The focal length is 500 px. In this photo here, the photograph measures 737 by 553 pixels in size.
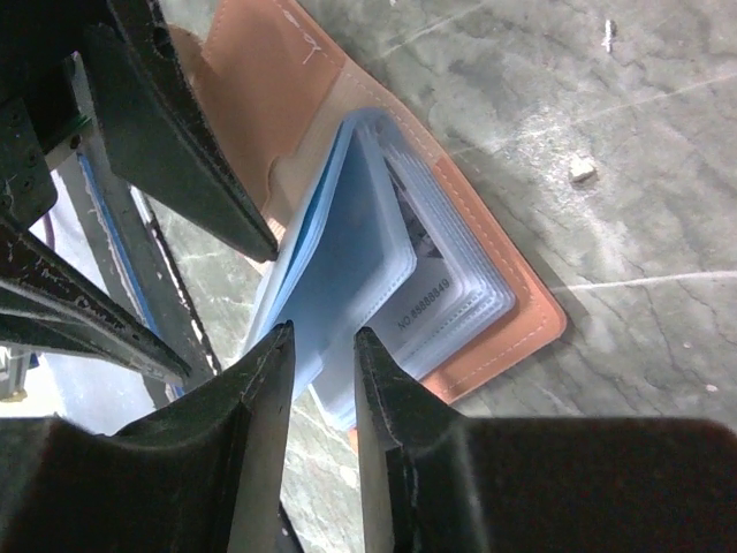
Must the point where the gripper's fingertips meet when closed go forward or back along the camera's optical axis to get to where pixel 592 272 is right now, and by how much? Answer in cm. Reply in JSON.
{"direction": "back", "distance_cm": 2.3}

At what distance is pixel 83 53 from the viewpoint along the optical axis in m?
0.145

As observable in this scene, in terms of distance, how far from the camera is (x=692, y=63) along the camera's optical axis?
102 millimetres

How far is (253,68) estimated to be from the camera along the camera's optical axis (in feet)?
0.586

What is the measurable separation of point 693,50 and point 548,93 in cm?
3.0

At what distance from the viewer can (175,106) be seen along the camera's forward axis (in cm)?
15.1

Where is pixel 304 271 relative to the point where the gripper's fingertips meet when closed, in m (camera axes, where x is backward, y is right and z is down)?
(-0.014, -0.007, -0.020)

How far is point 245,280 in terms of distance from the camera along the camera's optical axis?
242mm

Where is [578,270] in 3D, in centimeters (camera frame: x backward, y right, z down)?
(-12.8, 5.2, -0.2)

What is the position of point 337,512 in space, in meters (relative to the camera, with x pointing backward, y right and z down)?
(-0.233, -0.015, 0.110)

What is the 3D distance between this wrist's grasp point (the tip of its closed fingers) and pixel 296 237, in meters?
0.033

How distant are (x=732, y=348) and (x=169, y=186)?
6.66 inches

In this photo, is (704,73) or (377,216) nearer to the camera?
(704,73)

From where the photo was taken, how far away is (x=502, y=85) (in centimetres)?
13.0

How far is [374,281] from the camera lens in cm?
14.7

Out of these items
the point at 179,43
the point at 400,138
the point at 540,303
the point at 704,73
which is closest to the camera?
the point at 704,73

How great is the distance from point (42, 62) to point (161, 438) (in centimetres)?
13.1

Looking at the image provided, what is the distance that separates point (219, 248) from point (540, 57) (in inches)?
7.10

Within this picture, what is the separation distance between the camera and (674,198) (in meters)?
0.110

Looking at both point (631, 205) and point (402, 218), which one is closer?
point (631, 205)

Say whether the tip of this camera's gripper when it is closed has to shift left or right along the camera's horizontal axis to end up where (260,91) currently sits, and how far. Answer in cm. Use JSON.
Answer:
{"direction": "left", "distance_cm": 2.5}

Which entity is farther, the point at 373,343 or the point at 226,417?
the point at 373,343

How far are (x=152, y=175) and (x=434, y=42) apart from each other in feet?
0.350

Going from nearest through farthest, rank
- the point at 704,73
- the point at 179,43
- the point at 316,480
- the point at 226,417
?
1. the point at 226,417
2. the point at 704,73
3. the point at 179,43
4. the point at 316,480

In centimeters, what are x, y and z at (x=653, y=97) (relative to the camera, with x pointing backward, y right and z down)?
(-10.8, 6.0, -3.8)

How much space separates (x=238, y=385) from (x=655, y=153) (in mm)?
100

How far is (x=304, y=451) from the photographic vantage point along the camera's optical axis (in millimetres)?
241
